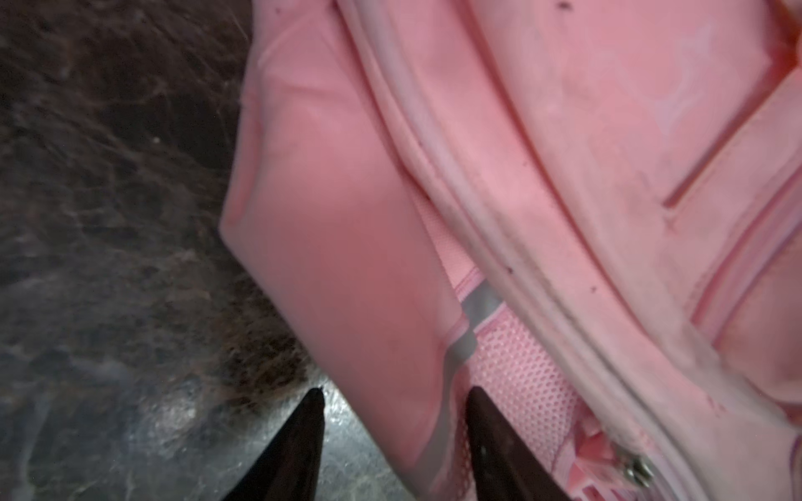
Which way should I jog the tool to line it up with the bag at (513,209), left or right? Right.
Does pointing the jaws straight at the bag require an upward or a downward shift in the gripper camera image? Up.
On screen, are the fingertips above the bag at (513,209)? No.
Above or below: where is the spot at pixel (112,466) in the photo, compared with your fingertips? Below.
